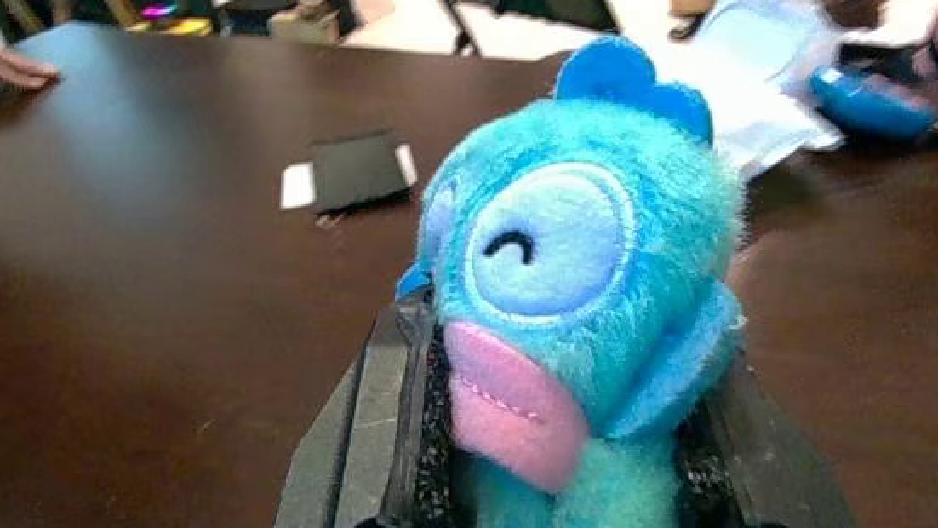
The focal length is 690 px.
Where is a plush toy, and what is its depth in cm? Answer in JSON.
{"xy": [583, 218], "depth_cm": 7.9}
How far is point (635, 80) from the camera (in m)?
0.095
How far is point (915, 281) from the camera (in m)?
0.332
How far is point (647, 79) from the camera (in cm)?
9.5
